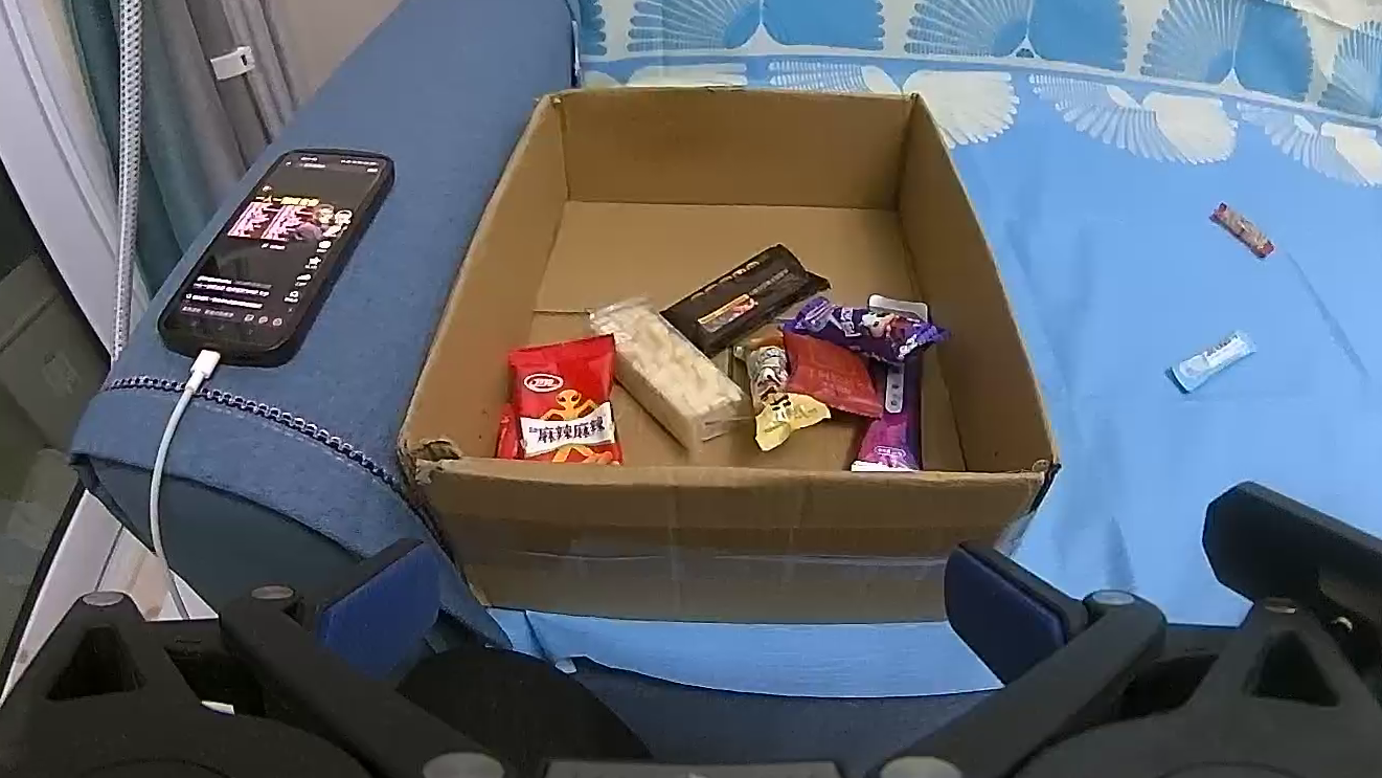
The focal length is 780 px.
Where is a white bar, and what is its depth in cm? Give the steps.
Location: (672, 369)
Opposite edges: (636, 398), (690, 343)
Span in the image = √((690 - 636)² + (398 - 343)²) = 77 px
Real span ≈ 4.6 cm
Distance from the camera = focal length · real span / span in the image = 780 · 4.6 / 77 = 46.6 cm
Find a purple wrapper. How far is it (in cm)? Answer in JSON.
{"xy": [870, 329], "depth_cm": 45.4}
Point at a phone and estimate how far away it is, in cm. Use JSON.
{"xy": [282, 243], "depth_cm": 35.6}
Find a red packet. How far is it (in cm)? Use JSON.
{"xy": [566, 414], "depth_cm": 44.2}
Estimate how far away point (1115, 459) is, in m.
0.455
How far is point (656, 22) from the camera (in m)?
0.772
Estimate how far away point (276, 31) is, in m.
0.947
